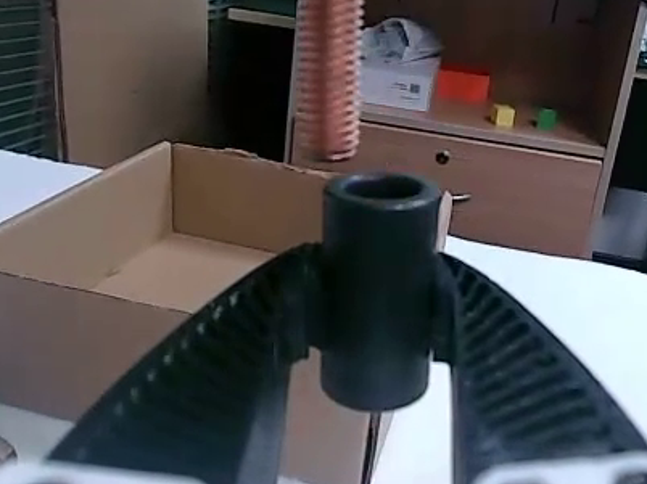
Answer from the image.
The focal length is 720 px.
Prompt: Compared to 0.04 m, is the sleeve wider?
Response: no

Prompt: Tell me how far it is between the cardboard box @ (79, 332) and the sleeve @ (380, 309). I need it in m. Tell me briefly.
Response: About 0.154 m.

Prompt: how long the sleeve is (m)? Tell me briefly.
Response: It comes to about 0.042 m.

Prompt: Which of the cardboard box and the sleeve is the camera farther from? Tell me briefly.
Response: The cardboard box is further.

